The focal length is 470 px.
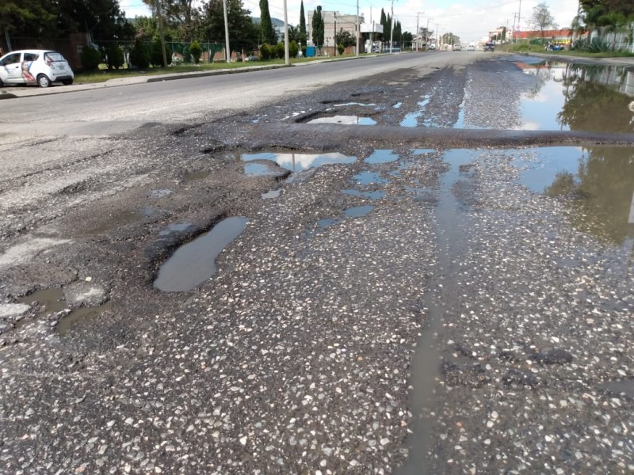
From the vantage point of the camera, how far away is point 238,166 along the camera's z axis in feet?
23.3

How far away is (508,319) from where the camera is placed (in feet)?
10.3

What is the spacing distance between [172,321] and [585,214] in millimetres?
4315

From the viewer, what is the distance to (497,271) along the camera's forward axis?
149 inches

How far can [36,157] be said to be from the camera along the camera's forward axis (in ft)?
25.5

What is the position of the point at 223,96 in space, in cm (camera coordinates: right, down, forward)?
(-318, -483, 1619)

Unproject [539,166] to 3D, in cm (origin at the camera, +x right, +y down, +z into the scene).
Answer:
(325, -104, 694)

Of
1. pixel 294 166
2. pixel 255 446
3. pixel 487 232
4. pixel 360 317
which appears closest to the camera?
pixel 255 446

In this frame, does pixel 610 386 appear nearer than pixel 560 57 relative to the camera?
Yes

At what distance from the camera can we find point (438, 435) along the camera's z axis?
2.26 m

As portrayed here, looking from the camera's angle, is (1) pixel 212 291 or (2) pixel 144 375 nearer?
(2) pixel 144 375

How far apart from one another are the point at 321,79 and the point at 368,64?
1931cm

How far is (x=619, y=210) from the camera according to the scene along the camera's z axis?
17.1 feet

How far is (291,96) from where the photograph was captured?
15852 millimetres

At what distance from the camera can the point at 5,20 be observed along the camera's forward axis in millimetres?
25594

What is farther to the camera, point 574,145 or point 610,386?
point 574,145

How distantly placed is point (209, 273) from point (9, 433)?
184 centimetres

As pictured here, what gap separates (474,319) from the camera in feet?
10.3

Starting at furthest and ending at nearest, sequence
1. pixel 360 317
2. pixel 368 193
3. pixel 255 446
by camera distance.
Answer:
1. pixel 368 193
2. pixel 360 317
3. pixel 255 446

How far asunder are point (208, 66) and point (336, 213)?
118ft

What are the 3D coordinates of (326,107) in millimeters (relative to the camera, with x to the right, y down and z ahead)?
(275, -3622, 13172)

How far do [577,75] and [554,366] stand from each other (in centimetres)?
2622

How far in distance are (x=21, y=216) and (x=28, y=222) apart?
0.27 m
